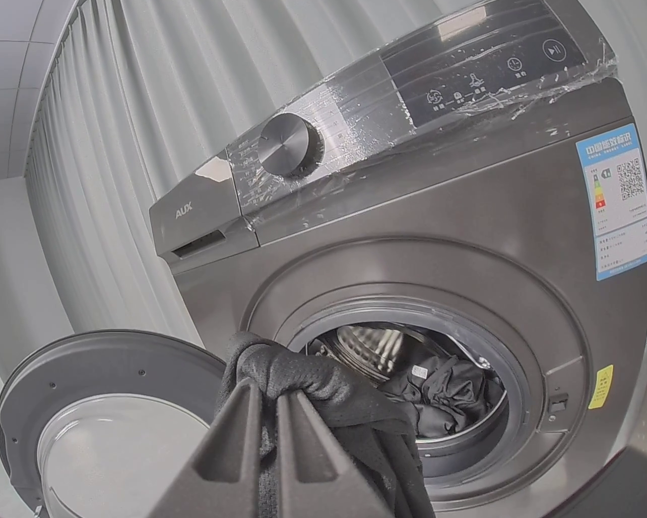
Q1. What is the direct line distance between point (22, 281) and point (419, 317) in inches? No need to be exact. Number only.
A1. 170

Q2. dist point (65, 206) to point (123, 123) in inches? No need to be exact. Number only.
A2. 56

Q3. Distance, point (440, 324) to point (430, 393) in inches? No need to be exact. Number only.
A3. 12

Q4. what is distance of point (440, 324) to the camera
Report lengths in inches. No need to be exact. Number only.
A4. 10

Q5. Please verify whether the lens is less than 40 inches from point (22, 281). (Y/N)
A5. N

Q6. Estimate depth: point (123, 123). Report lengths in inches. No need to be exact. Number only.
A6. 39

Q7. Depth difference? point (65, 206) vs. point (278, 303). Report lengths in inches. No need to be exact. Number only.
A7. 49

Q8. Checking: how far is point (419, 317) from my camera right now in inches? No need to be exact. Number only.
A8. 10

